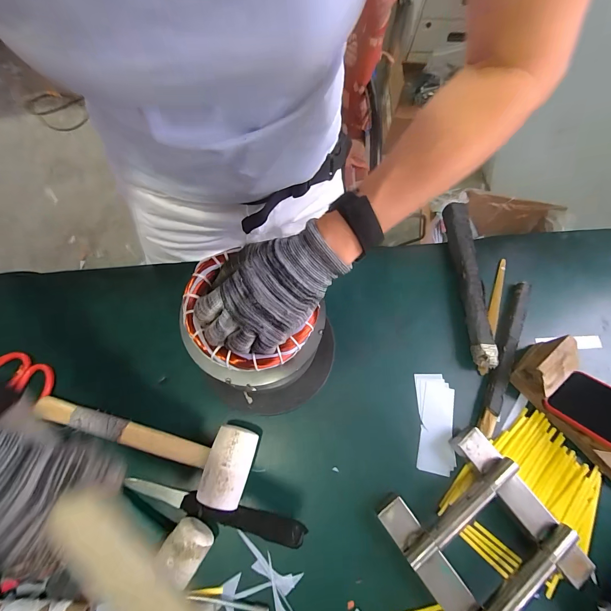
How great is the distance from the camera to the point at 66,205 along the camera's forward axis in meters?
1.32

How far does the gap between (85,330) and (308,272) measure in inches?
14.93

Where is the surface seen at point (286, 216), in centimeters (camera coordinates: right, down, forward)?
(-2.8, -13.0, 44.5)

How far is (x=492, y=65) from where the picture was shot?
0.752 feet

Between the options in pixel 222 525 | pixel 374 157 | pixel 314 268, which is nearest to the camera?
pixel 314 268

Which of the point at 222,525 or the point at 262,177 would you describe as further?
the point at 222,525

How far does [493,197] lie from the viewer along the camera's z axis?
38.51 inches

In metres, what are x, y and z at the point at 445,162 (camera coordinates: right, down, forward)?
(0.116, -0.118, 0.253)

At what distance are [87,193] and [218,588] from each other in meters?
1.53

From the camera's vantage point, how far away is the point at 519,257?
549mm

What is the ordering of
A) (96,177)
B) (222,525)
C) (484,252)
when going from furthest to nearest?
(96,177) → (484,252) → (222,525)

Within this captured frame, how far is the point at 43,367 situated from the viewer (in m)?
0.43

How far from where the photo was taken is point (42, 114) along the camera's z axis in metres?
1.48

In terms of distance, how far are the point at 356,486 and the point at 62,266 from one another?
153.4cm

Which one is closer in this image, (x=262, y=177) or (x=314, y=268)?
(x=314, y=268)

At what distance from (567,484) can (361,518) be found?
29.2 cm

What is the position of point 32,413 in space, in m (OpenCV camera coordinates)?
(-0.348, 0.137, 0.392)

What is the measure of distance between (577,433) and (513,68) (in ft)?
1.55

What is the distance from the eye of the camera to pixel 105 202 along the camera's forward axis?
1314 mm

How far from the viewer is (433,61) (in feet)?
4.31

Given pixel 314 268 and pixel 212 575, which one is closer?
pixel 314 268

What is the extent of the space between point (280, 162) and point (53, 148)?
66.34 inches

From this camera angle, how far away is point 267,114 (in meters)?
0.28
